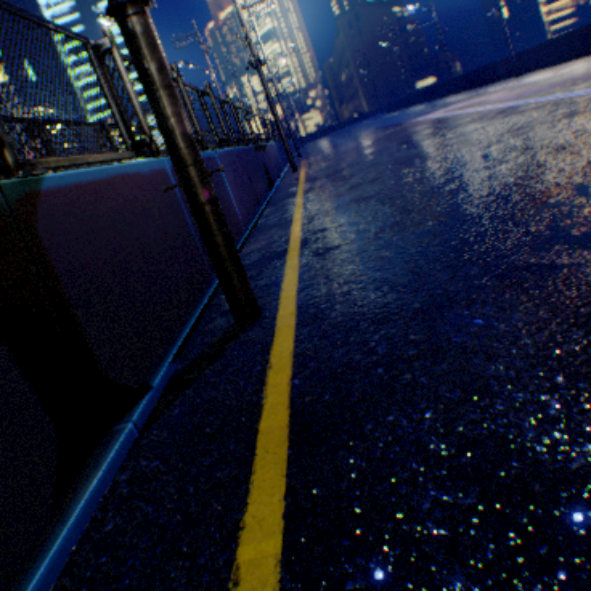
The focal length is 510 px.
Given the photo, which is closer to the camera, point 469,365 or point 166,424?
point 469,365

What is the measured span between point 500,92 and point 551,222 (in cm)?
2048

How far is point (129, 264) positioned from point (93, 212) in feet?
1.43

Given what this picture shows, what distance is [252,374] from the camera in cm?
275

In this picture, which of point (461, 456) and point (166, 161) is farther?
point (166, 161)

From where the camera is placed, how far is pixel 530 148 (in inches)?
246

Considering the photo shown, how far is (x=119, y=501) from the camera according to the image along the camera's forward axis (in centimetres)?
204

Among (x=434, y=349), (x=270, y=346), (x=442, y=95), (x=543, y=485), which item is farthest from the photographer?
(x=442, y=95)

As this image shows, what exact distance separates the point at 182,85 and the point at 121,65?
2.50m

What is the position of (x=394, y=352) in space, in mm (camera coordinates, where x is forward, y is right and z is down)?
(2450, 449, 253)

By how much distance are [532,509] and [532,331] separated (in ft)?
3.24

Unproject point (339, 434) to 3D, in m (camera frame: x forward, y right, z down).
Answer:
(1.98, 0.16, 0.51)

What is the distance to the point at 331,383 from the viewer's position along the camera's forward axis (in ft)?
7.79

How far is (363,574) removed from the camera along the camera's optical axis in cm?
137

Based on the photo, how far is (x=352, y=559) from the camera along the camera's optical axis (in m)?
1.43

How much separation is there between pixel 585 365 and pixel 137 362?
7.43 feet

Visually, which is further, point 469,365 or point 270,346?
point 270,346

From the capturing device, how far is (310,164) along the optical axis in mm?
19905

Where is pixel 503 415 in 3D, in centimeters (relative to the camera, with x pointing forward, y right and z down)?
(177, 67, 38)

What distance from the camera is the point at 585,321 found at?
214 centimetres

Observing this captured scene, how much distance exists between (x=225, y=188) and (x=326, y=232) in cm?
235

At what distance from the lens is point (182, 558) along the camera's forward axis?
1.64 meters

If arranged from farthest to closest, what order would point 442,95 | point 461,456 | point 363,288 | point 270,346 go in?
1. point 442,95
2. point 363,288
3. point 270,346
4. point 461,456
